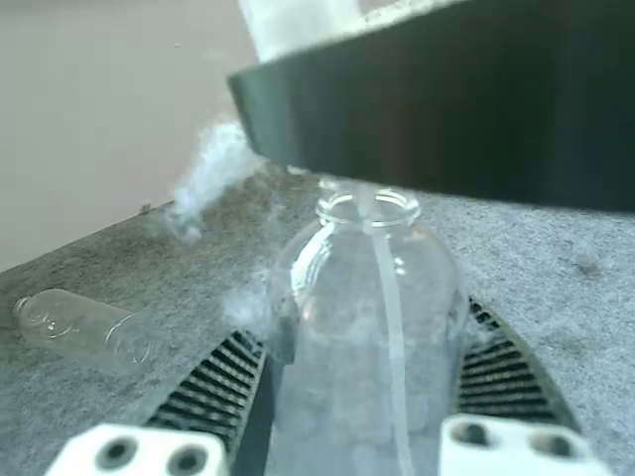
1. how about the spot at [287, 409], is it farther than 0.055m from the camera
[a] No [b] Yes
b
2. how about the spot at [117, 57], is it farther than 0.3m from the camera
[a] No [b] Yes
b
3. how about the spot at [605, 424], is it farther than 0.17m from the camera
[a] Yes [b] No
a
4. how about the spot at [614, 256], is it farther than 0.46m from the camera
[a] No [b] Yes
a
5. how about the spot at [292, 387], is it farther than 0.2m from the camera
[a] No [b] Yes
a
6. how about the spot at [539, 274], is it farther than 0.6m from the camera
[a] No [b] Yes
a
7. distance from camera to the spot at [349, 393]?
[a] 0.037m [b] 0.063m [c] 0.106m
c
